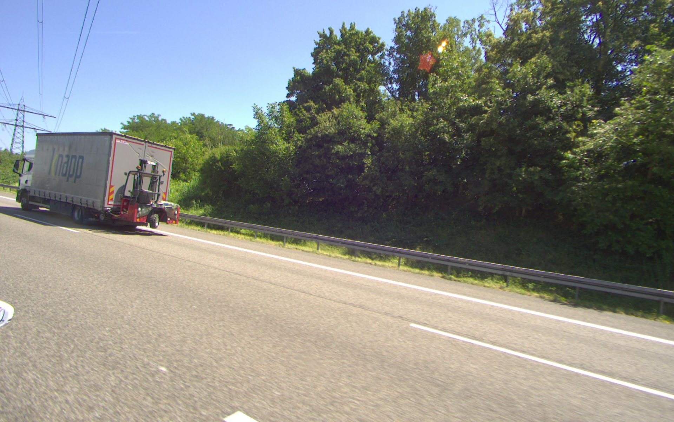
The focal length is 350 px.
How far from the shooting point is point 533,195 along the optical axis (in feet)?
53.2

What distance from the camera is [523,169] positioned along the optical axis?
15233 mm

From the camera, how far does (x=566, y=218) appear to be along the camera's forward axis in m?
17.2

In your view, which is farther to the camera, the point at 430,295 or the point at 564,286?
the point at 564,286

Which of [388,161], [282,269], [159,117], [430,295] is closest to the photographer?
[430,295]

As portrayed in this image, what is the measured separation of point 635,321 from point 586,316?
1.44 m

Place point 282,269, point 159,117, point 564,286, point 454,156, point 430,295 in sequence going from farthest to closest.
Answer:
point 159,117 > point 454,156 > point 564,286 > point 282,269 > point 430,295

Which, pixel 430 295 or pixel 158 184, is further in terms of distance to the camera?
pixel 158 184

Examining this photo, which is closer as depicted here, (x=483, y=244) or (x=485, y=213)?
(x=483, y=244)

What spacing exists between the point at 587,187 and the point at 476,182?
665cm

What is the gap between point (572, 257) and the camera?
14.7 metres

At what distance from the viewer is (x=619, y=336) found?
6764 mm

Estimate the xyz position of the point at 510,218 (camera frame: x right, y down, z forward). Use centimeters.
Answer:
(901, -12, 1812)

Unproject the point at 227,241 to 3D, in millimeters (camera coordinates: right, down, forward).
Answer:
(-5000, 902, 15600)

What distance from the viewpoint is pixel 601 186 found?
13.7m

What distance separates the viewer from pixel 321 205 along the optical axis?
22.9m

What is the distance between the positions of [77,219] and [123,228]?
10.9 feet

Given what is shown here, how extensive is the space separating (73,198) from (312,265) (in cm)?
1086

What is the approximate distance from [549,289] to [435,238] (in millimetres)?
5985

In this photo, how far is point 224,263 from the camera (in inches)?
372

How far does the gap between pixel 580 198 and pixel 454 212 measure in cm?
621

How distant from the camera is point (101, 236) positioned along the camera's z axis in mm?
11544

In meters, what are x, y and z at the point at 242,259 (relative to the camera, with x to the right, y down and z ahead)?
(-2.94, 1.13, 10.59)
